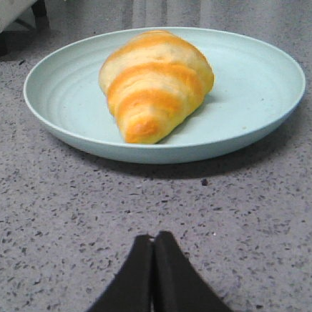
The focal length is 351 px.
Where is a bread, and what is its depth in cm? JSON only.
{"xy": [154, 82], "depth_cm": 22.9}
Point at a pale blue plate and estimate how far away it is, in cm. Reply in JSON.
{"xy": [254, 86], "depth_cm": 28.9}
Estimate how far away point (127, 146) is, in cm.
19.2
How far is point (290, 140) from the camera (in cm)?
23.5
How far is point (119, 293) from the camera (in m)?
0.08
